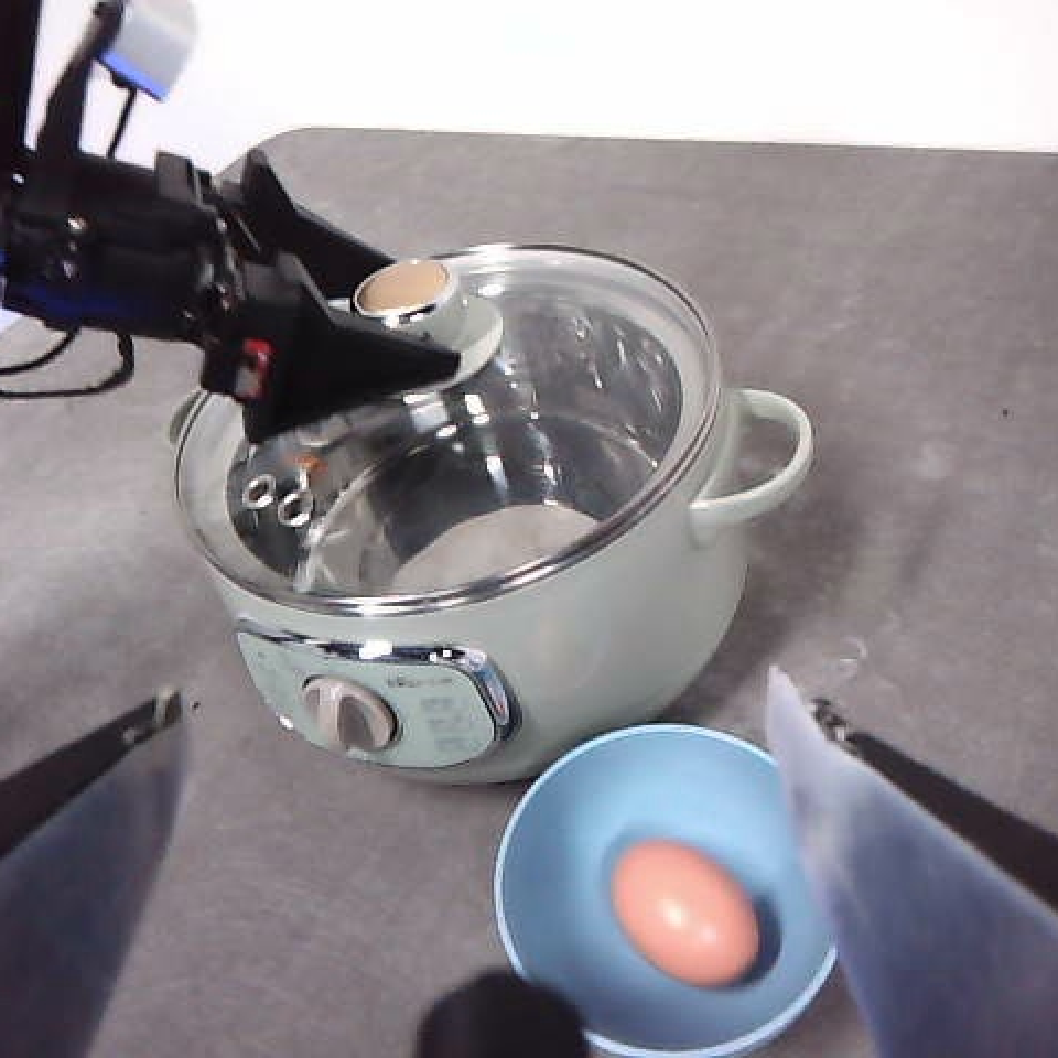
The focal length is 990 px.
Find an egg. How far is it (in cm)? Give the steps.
Position in the image: (684, 913)
Edges: (640, 952), (729, 873)
Apparent span = √((729 − 640)² + (952 − 873)²) = 119 px
Real span ≈ 4.3 cm
Depth = focal length × real span / apparent span = 990 × 4.3 / 119 = 35.8 cm
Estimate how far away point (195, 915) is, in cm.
43.4
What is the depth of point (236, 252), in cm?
37.4
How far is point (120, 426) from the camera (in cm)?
73.5
